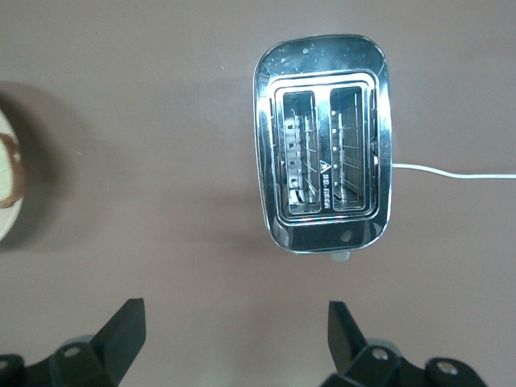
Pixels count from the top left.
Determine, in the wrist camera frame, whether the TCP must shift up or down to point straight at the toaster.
Up

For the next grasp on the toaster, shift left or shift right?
Right

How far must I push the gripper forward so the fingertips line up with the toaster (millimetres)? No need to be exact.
220 mm

